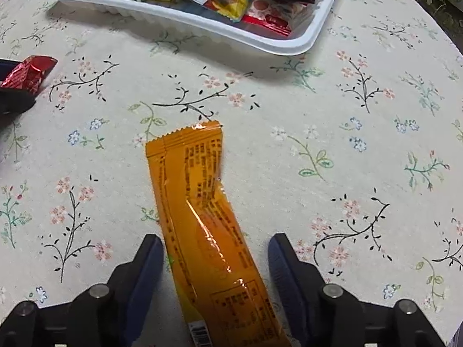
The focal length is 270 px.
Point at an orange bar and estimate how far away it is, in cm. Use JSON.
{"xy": [214, 250], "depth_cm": 11.1}
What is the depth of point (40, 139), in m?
0.15
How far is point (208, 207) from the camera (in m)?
0.12
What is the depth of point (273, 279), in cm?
11.9
